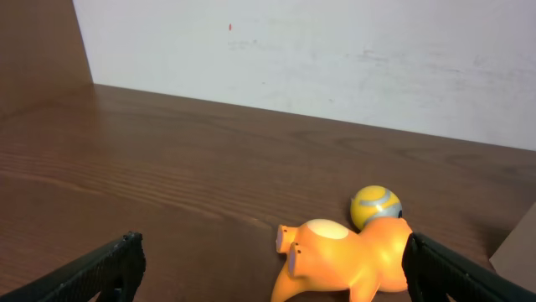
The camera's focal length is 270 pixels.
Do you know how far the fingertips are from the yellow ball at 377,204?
238 mm
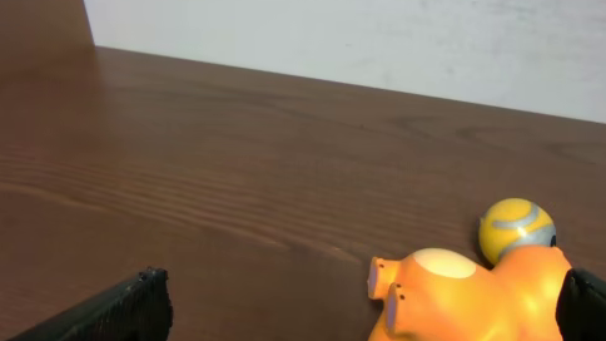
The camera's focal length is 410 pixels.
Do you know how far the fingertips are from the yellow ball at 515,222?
238 mm
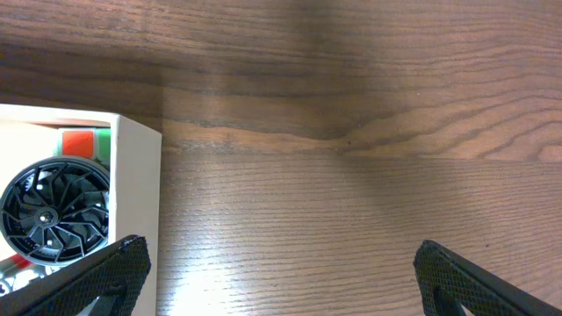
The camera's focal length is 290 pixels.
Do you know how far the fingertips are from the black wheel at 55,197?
111 mm
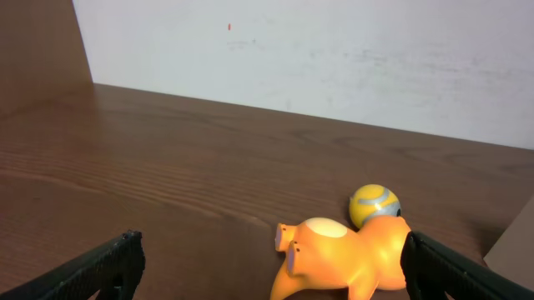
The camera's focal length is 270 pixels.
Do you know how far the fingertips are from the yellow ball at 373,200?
238 mm
